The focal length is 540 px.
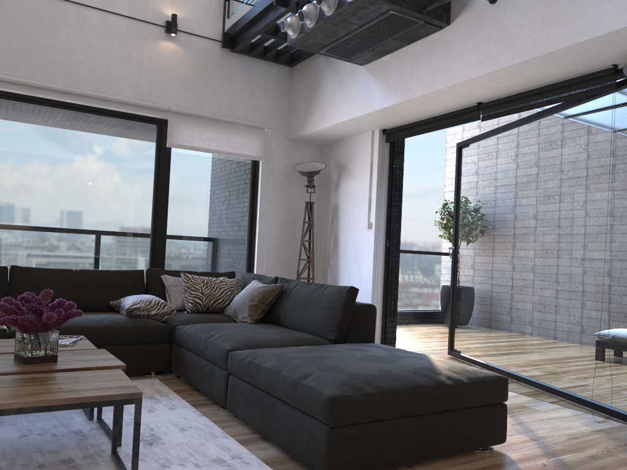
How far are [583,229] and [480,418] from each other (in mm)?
1797

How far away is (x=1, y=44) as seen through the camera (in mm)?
4241

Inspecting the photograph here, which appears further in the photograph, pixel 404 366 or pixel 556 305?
pixel 556 305

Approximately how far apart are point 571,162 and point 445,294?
4.09 meters

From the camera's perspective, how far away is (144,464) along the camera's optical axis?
7.00ft

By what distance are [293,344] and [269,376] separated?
694mm

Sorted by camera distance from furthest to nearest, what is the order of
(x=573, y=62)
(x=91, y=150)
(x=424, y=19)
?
1. (x=91, y=150)
2. (x=424, y=19)
3. (x=573, y=62)

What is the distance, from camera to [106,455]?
7.25 feet

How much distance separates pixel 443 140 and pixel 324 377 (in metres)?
42.8

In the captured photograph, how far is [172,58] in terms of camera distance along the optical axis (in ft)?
16.2

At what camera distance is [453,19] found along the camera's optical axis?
365 centimetres

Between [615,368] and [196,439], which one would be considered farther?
[615,368]

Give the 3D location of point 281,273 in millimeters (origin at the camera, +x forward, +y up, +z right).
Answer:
(5529, -311, -327)

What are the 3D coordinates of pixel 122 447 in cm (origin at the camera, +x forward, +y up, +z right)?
(231, -87, -81)

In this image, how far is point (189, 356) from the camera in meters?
3.39

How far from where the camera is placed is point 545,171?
157 inches

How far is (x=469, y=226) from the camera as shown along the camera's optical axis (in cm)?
500

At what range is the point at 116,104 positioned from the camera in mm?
4680

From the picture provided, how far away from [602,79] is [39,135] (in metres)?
4.15

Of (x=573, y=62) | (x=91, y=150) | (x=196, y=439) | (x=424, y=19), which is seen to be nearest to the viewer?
(x=196, y=439)

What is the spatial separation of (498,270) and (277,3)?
2783 millimetres

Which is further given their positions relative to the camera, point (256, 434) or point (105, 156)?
point (105, 156)

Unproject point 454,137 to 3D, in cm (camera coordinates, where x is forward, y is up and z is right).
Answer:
(852, 166, 220)
